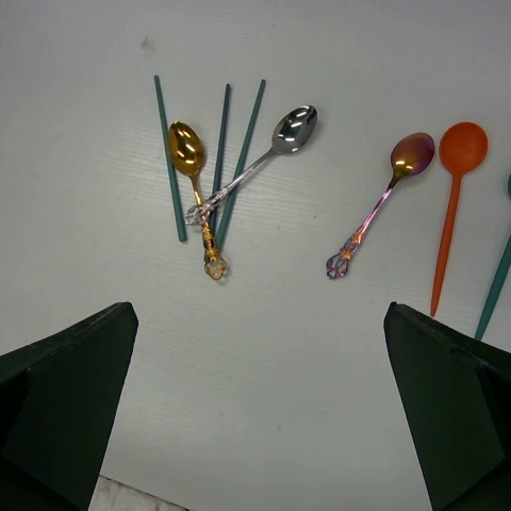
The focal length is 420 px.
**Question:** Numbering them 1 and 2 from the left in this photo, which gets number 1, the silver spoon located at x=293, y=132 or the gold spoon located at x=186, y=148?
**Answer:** the gold spoon

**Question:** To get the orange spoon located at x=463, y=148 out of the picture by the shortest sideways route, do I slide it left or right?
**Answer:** right

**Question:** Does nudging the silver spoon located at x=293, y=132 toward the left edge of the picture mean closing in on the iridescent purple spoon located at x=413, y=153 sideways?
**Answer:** no

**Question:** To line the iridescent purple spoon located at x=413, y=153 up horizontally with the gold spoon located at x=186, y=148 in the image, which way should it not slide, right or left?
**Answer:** right

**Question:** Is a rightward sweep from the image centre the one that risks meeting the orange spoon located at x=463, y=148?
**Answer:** yes

